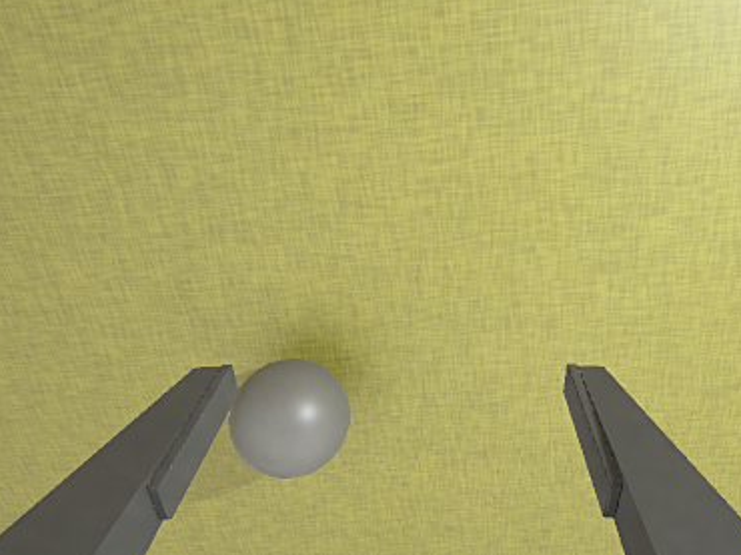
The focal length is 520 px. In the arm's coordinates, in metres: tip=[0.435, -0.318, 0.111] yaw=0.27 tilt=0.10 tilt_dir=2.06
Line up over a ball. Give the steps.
Ball: at (289, 417)
Where the gripper would land: (430, 206)
Gap right in the picture: about -0.071 m
Gap up in the picture: about -0.096 m
Picture right, in the arm's axes = (cos(yaw), sin(yaw)) = (cos(0.27), sin(0.27)) = (0.964, 0.267)
Picture up, in the arm's axes = (-sin(yaw), cos(yaw)) = (-0.267, 0.964)
Move = gap right * picture right + gap up * picture up = -0.071 * (0.964, 0.267) + (-0.096) * (-0.267, 0.964) = (-0.043, -0.112) m
New position = tip + move = (0.435, -0.318) + (-0.043, -0.112) = (0.392, -0.430) m
Length of the move = sqrt((-0.043)^2 + (-0.112)^2) = 0.120 m
Lined up before the move (within 0.02 m)? 0.120 >= 0.02, so no
